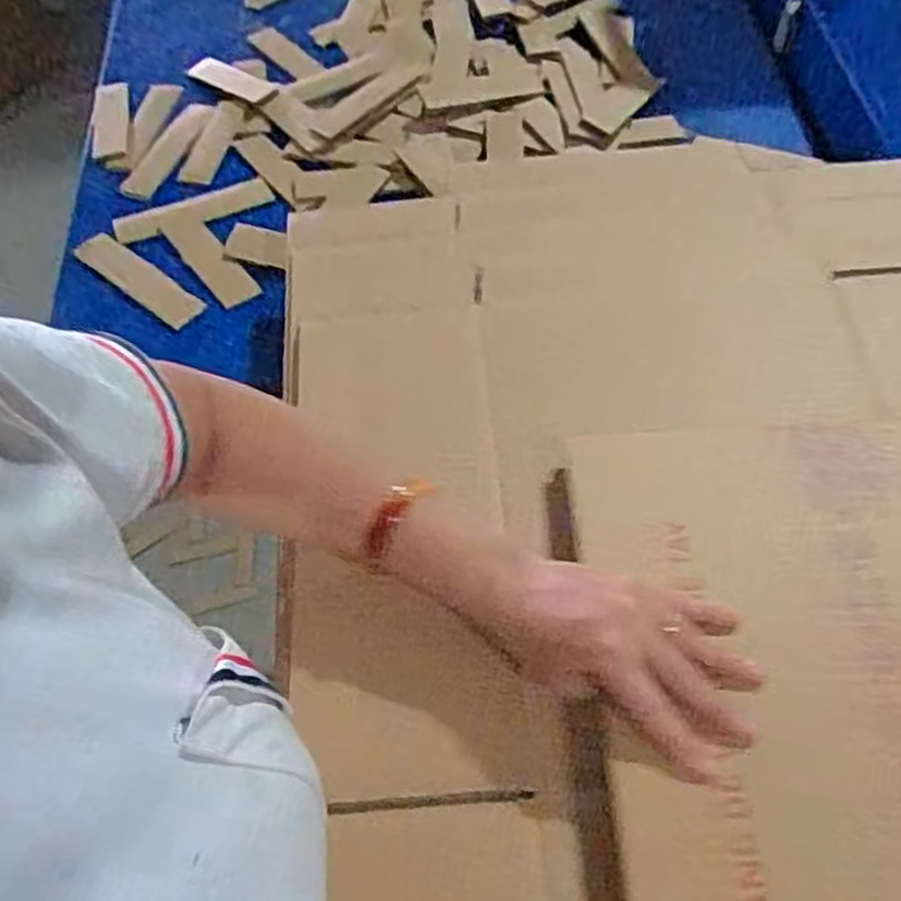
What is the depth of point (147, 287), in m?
0.784
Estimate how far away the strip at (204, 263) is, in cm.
80.0
